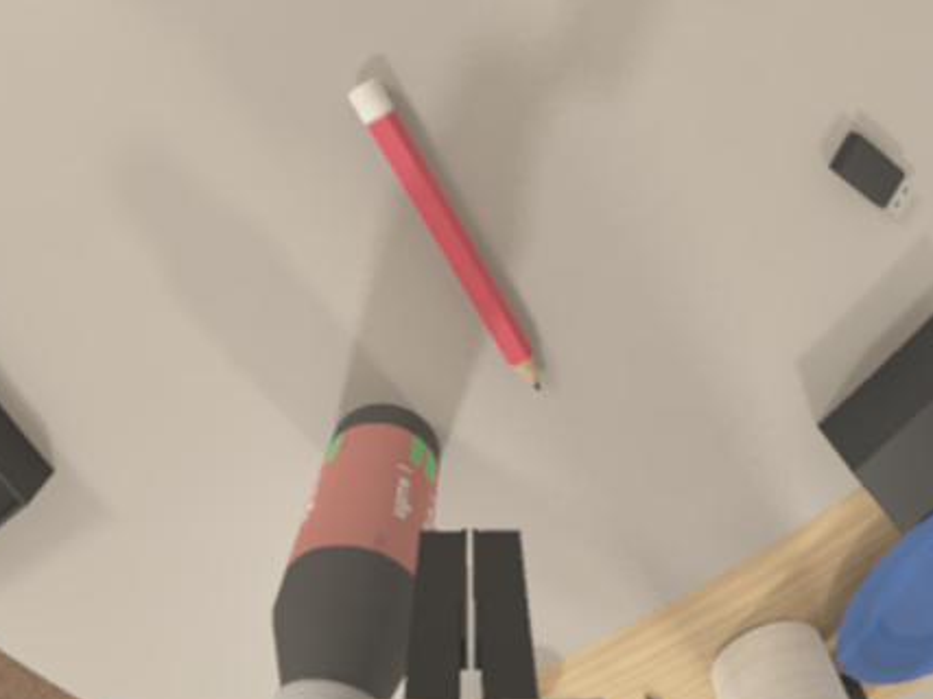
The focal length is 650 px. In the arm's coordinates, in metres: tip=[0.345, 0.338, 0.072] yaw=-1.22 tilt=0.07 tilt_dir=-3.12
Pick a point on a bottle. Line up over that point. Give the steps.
Bottle: pixel (350, 579)
Where the gripper would land: (475, 361)
Offset right in the image ≈ -0.032 m
Offset up in the image ≈ -0.018 m
Image right, in the arm's axes = (cos(yaw), sin(yaw)) = (cos(-1.22), sin(-1.22)) = (0.344, -0.939)
Image up, in the arm's axes = (-sin(yaw), cos(yaw)) = (0.939, 0.344)
Move = offset right × image right + offset up × image up = -0.032 × (0.344, -0.939) + (-0.018) × (0.939, 0.344) = (-0.028, 0.024) m
Goal = tip + move = (0.345, 0.338) + (-0.028, 0.024) = (0.317, 0.362) m
Distance to move = √((-0.028)² + 0.024²) = 0.037 m
Lined up before moving (within 0.02 m)? 0.037 ≥ 0.02, so no
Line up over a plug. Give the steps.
Plug: pixel (872, 173)
Where the gripper would land: (475, 361)
Offset right in the image ≈ 0.139 m
Offset up in the image ≈ 0.082 m
Image right, in the arm's axes = (cos(yaw), sin(yaw)) = (cos(-1.22), sin(-1.22)) = (0.344, -0.939)
Image up, in the arm's axes = (-sin(yaw), cos(yaw)) = (0.939, 0.344)
Move = offset right × image right + offset up × image up = 0.139 × (0.344, -0.939) + 0.082 × (0.939, 0.344) = (0.125, -0.102) m
Goal = tip + move = (0.345, 0.338) + (0.125, -0.102) = (0.470, 0.236) m
Distance to move = √(0.125² + (-0.102)²) = 0.161 m
Lined up before moving (within 0.02 m)? 0.161 ≥ 0.02, so no
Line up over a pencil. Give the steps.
Pencil: pixel (444, 226)
Where the gripper would land: (475, 361)
Offset right in the image ≈ -0.010 m
Offset up in the image ≈ 0.053 m
Image right, in the arm's axes = (cos(yaw), sin(yaw)) = (cos(-1.22), sin(-1.22)) = (0.344, -0.939)
Image up, in the arm's axes = (-sin(yaw), cos(yaw)) = (0.939, 0.344)
Move = offset right × image right + offset up × image up = -0.010 × (0.344, -0.939) + 0.053 × (0.939, 0.344) = (0.046, 0.028) m
Goal = tip + move = (0.345, 0.338) + (0.046, 0.028) = (0.391, 0.366) m
Distance to move = √(0.046² + 0.028²) = 0.054 m
Lined up before moving (within 0.02 m)? 0.054 ≥ 0.02, so no
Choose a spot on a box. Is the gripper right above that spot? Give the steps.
Box: pixel (925, 418)
Where the gripper would land: (475, 361)
Offset right in the image ≈ 0.170 m
Offset up in the image ≈ -0.001 m
Image right, in the arm's axes = (cos(yaw), sin(yaw)) = (cos(-1.22), sin(-1.22)) = (0.344, -0.939)
Image up, in the arm's axes = (-sin(yaw), cos(yaw)) = (0.939, 0.344)
Move = offset right × image right + offset up × image up = 0.170 × (0.344, -0.939) + (-0.001) × (0.939, 0.344) = (0.058, -0.160) m
Goal = tip + move = (0.345, 0.338) + (0.058, -0.160) = (0.403, 0.178) m
Distance to move = √(0.058² + (-0.160)²) = 0.170 m
Lined up (within 0.02 m)? 0.170 ≥ 0.02, so no
